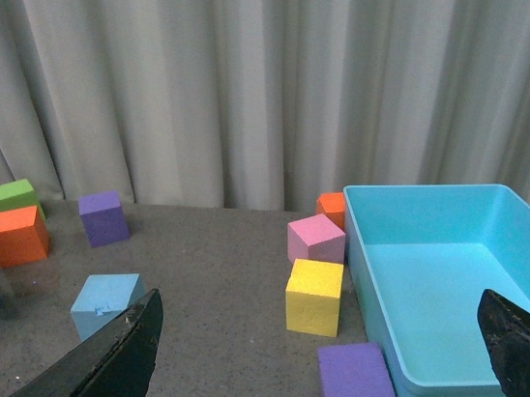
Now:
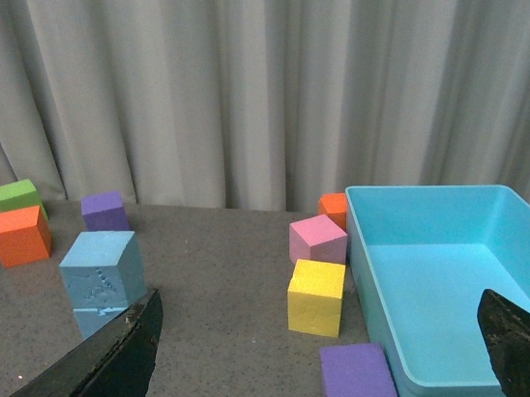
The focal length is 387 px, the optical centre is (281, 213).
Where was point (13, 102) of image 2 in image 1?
[10, 102]
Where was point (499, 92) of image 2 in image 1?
[497, 91]
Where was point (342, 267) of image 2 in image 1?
[341, 266]
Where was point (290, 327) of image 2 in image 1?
[288, 327]
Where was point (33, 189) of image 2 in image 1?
[30, 189]
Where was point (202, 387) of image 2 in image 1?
[200, 387]
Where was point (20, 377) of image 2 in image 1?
[17, 377]
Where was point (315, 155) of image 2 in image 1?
[314, 154]
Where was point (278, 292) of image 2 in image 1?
[276, 291]
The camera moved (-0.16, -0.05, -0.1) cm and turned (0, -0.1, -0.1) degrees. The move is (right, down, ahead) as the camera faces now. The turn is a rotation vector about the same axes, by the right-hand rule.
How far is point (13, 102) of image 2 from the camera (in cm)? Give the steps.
In image 1: (10, 102)
Lens distortion: small
With the camera's turn undone = (10, 102) rotated by (0, 0.1, 0.1) degrees = (11, 102)
Parallax in x = 11 - 13 = -2 px, too small to triangulate
Depth by eye ~ 62.1 cm
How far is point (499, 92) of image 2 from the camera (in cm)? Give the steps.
In image 1: (497, 91)
Lens distortion: small
With the camera's turn undone = (497, 91) rotated by (0, 0.1, 0.1) degrees = (498, 91)
Parallax in x = 498 - 499 = -1 px, too small to triangulate
Depth by eye ~ 58.0 cm
